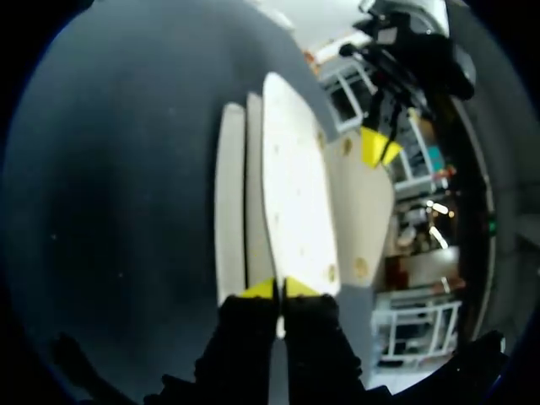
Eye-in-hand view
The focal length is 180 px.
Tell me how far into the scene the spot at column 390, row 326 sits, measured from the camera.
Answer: 98.3 inches
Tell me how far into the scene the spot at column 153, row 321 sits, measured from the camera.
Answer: 3.1 inches
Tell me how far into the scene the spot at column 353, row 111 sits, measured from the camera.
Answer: 119.7 inches
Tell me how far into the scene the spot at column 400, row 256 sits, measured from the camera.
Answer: 137.0 inches
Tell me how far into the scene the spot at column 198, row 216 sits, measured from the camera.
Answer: 5.0 inches
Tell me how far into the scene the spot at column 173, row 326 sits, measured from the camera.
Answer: 3.5 inches
